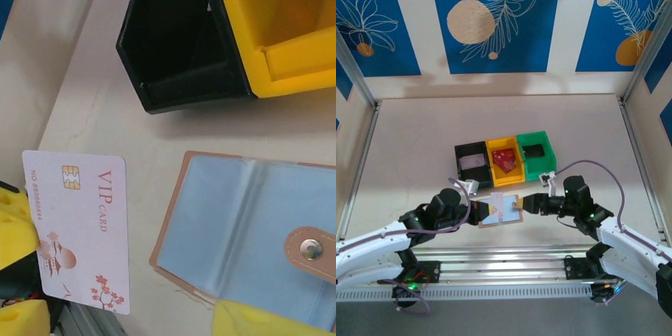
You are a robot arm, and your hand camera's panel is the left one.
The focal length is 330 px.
| the black bin near [186, 50] offset left or right of the fingertips | Right 5.3 centimeters |
| the white VIP credit card near [80, 229] offset left or right of the fingertips | Left 2.5 centimeters |
| forward gap from the gripper tips along the gripper's axis to the black bin near [186, 50] | 27.3 centimeters |
| the white VIP credit card near [80, 229] forward offset from the gripper tips along the gripper's axis | 6.9 centimeters |
| the black bin near [186, 50] vertical offset from gripper line, gripper frame | Up 6.0 centimeters |
